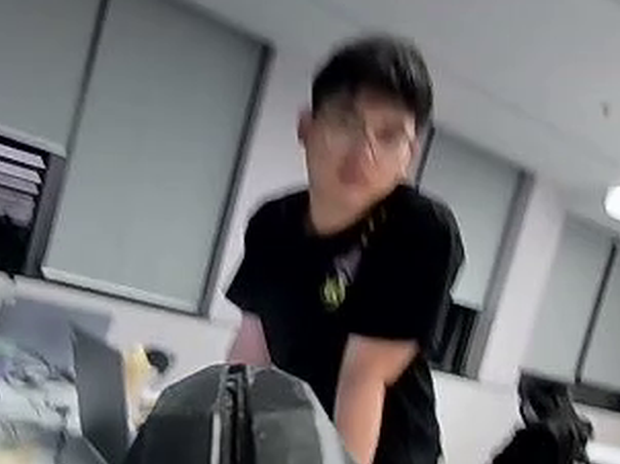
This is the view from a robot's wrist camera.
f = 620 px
- Report the point-to-point distance between point (105, 393) and point (265, 302). Answer in inches.
= 14.6
- Looking at this photo, what's the depth of point (333, 109), in inches?
= 40.1
- Is point (358, 109) located more distant from the camera compared to point (274, 393)? (yes/no)
= Yes
- Tell me which of point (265, 302) and point (105, 393) sits nearer to the lens.
= point (105, 393)
- Is point (347, 237) more distant from the camera than 26 inches? (yes/no)
= Yes
- I want to know how far point (335, 120) is from the camera. Answer in inches.
= 40.0
